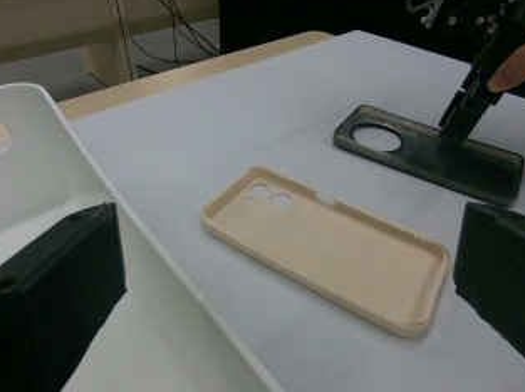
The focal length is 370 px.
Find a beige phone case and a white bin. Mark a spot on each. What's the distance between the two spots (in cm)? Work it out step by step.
Beige phone case: pixel (329, 245), depth ≈ 26.4 cm
White bin: pixel (31, 208), depth ≈ 27.7 cm
Offset in the image plane ≈ 22.7 cm
Depth offset = 27.7 − 26.4 = 1.3 cm
Straight-line distance = √(offset in the image plane² + depth offset²) = √(22.7² + 1.3²) = 22.7 cm
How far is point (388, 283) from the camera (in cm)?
23.9
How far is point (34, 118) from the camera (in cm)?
24.9
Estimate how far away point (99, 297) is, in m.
0.081
